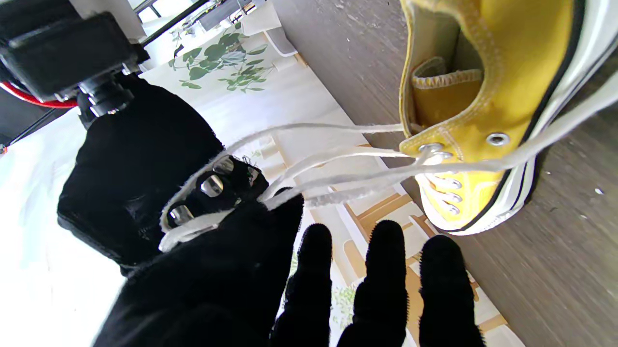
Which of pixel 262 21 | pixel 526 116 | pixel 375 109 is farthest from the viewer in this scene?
pixel 262 21

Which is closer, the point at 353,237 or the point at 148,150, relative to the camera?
the point at 148,150

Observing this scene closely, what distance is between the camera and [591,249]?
145 mm

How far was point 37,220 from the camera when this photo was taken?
2.239ft

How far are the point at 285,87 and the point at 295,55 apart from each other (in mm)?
132

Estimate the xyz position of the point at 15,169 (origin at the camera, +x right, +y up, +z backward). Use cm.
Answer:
(-91.3, 5.6, -82.9)

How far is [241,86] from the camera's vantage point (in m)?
0.71

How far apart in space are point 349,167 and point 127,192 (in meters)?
0.41

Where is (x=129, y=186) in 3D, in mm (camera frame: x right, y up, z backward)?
(-95, 0, -146)

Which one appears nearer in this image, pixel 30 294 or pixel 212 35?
pixel 30 294

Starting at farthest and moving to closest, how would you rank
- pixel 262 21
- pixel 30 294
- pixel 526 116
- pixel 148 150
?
pixel 262 21, pixel 30 294, pixel 148 150, pixel 526 116

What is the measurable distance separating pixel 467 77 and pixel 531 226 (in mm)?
134

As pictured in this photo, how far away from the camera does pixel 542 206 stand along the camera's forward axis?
16.5 centimetres

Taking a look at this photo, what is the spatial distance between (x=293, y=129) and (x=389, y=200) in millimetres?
263

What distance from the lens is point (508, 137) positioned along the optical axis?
114mm

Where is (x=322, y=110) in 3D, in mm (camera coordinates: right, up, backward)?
(51, 174, -595)

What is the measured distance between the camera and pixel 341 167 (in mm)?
508

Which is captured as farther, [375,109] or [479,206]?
[375,109]

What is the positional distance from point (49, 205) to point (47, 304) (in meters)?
0.28

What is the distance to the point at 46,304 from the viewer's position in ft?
1.84

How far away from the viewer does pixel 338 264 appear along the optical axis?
408mm

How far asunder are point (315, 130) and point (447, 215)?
41.3 cm

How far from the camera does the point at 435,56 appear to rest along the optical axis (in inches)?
4.78
